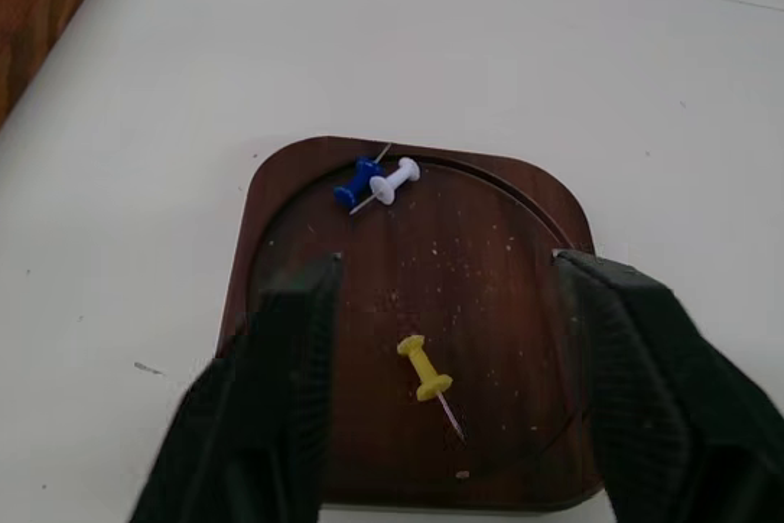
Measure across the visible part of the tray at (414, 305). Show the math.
Physical span ≈ 9.5 cm
Edges: (406, 506), (421, 148)
Span in pixels = sqrt((421 - 406)^2 + (506 - 148)^2) = 358 px
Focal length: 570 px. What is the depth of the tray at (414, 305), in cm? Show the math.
Distance = focal length * physical span / span in pixels = 570 * 9.5 / 358 = 15.1 cm
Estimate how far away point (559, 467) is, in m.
0.128
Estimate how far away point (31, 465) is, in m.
0.115
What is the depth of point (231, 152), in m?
0.167
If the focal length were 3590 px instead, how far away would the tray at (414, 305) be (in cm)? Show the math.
Distance = focal length * physical span / span in pixels = 3590 * 9.5 / 358 = 95.3 cm
